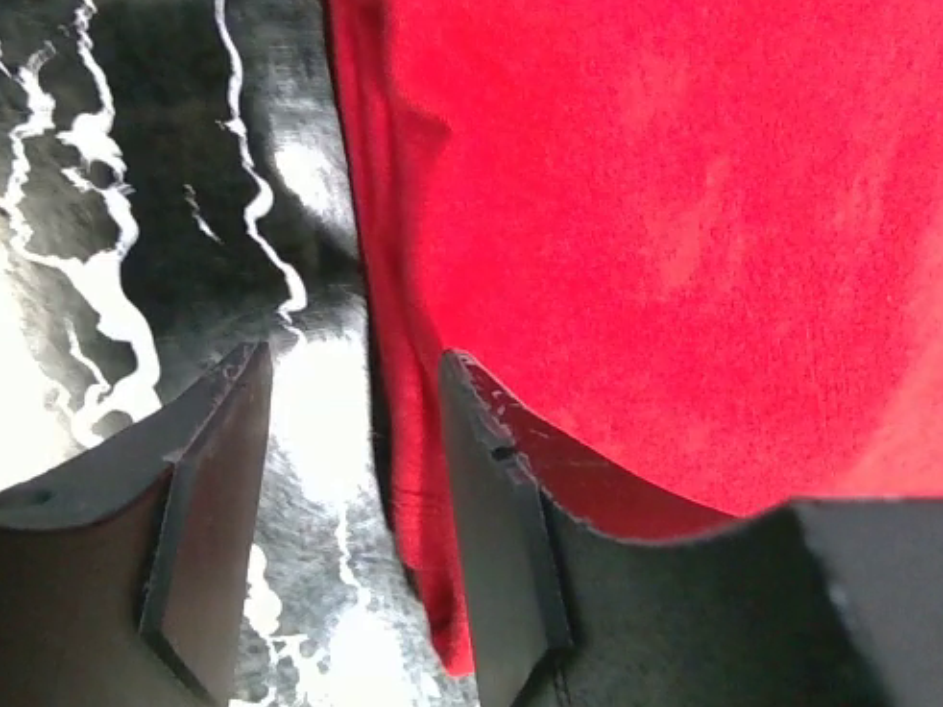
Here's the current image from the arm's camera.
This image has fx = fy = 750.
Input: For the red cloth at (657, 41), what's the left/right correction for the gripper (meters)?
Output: 0.063 meters right, roughly.
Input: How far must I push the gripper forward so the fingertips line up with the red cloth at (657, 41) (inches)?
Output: The red cloth at (657, 41): 2.2 inches.
